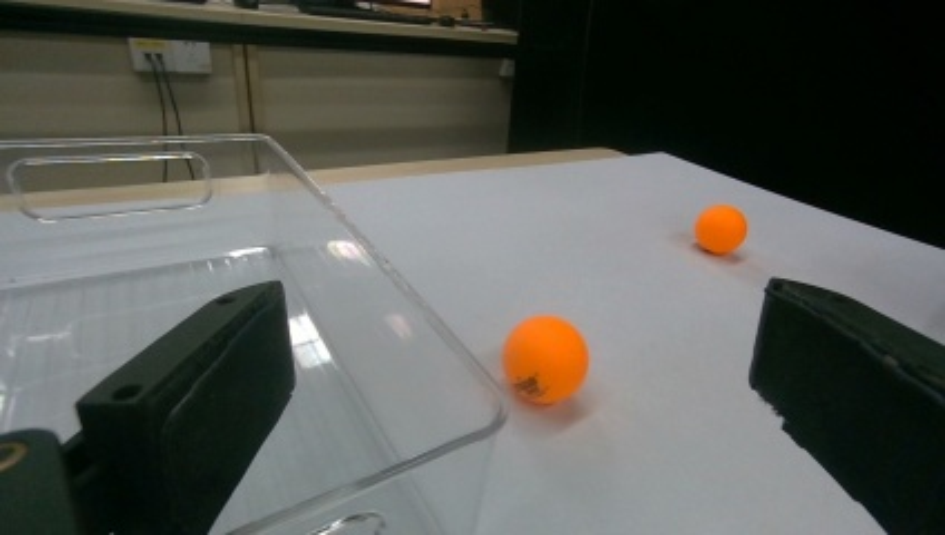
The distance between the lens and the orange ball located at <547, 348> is 0.21 meters.
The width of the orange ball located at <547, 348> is 0.04 meters.
